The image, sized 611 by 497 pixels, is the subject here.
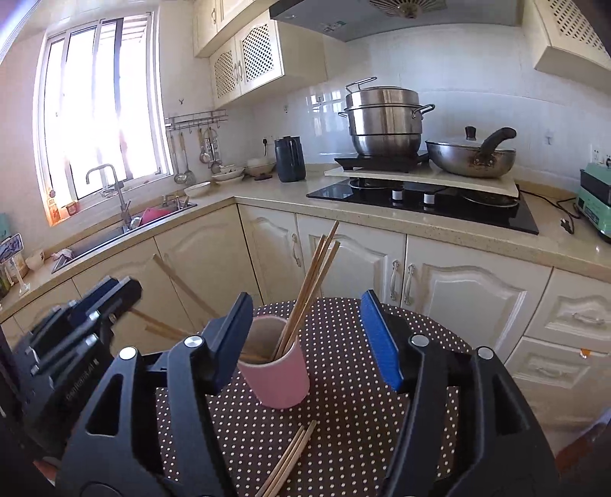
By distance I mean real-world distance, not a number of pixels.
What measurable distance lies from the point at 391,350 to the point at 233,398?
0.995 feet

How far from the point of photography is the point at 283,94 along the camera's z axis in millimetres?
1354

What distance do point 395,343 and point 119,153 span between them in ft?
5.55

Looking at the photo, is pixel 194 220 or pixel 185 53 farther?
pixel 185 53

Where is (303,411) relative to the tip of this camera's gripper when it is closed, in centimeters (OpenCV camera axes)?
(-0.7, 19.5, 11.7)

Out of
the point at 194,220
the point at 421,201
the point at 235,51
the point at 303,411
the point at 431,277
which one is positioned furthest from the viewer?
the point at 235,51

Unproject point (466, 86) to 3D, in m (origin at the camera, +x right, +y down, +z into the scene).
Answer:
(0.666, -0.620, 0.668)

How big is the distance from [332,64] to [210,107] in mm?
884

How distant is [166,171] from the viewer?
52.59 inches

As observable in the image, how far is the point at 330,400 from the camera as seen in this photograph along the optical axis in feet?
0.85

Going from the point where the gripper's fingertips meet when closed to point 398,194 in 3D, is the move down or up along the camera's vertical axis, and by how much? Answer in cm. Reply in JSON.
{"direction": "up", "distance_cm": 15.7}

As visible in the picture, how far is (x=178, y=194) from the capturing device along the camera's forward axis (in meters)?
1.29

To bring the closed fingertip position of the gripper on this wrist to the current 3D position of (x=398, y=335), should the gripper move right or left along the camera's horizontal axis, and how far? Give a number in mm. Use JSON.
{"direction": "right", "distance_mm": 36}

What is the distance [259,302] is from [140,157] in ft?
4.02

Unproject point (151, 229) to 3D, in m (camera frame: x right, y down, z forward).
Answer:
(-0.637, -0.026, 0.810)

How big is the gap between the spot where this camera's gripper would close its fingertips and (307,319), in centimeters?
31.0

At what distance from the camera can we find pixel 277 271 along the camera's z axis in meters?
1.09

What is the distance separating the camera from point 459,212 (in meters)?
0.54

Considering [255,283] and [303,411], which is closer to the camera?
[303,411]

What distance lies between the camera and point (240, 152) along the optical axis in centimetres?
163.1

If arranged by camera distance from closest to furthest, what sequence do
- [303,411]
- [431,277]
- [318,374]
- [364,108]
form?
[303,411]
[318,374]
[431,277]
[364,108]

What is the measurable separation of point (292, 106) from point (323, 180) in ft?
2.17

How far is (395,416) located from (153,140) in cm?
174.9

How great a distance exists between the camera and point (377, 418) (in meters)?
0.22

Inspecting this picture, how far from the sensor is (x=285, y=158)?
1127 millimetres

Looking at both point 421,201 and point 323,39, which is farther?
point 323,39

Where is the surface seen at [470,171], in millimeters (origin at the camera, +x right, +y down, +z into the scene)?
(451, -176, 522)
